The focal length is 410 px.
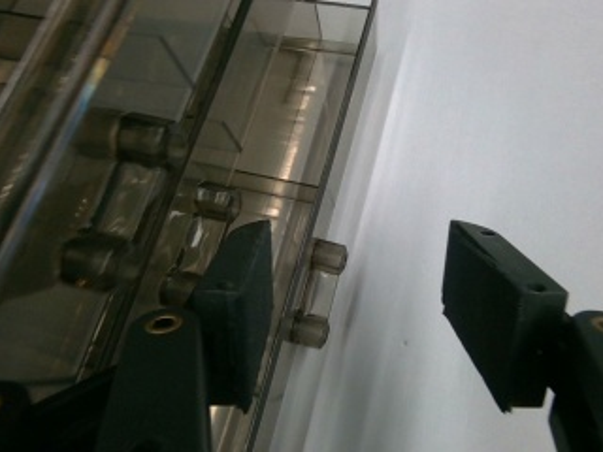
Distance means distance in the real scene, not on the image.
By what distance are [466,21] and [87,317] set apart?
0.628 feet

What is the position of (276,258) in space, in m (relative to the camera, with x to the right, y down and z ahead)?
(-0.010, 0.013, 0.164)

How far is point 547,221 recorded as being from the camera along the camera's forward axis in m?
0.15

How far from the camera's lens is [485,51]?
0.18m

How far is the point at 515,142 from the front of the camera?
0.536 ft

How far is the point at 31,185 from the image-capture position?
2.56 inches

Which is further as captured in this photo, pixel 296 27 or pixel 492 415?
pixel 296 27

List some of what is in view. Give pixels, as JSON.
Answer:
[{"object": "clear drawer handle", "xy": [319, 292]}]

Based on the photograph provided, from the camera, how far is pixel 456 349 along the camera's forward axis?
0.14 m

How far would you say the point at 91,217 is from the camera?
0.08 meters

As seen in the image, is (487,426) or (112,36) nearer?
(112,36)

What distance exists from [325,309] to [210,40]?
99 mm

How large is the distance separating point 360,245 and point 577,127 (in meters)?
0.10

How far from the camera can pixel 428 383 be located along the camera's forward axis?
14.2 centimetres

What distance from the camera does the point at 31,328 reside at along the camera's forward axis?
0.236 ft

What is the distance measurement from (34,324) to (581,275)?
0.17m

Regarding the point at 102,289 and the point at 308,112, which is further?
the point at 308,112

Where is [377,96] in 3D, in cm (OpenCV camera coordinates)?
(3.4, -5.7, 17.9)
